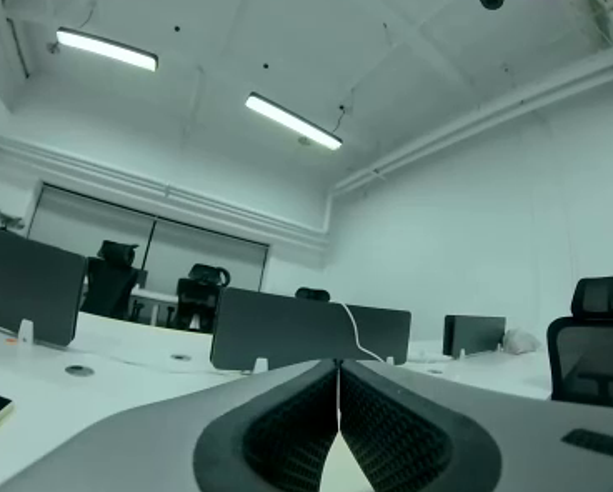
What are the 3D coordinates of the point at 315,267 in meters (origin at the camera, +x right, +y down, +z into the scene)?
(0.155, 0.376, 4.335)

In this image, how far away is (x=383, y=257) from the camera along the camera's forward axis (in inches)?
126.57

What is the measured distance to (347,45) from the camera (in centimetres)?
214.7

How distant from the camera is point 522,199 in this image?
180.3 centimetres

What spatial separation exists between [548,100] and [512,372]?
232.6cm

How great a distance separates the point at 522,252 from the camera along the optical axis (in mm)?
1732

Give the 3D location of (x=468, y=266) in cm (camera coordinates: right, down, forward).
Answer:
(158.4, 20.5, 216.0)

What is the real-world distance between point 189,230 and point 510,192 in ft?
13.71

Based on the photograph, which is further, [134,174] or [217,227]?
[217,227]

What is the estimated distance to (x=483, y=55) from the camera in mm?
1756

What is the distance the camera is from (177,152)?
3.34 m

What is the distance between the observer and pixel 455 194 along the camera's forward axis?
2471 millimetres

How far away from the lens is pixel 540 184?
5.453 ft

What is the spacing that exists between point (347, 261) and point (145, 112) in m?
3.77

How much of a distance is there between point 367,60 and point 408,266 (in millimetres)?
2378

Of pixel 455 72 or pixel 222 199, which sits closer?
pixel 455 72

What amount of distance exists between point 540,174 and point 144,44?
14.700ft

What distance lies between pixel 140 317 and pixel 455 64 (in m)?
4.51

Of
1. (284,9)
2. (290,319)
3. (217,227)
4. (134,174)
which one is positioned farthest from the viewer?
(217,227)

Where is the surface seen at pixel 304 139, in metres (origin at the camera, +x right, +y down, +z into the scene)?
(-0.052, -1.456, 3.279)

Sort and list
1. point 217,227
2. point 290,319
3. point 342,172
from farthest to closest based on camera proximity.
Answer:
point 342,172, point 217,227, point 290,319

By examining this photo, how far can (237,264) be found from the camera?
3.98m
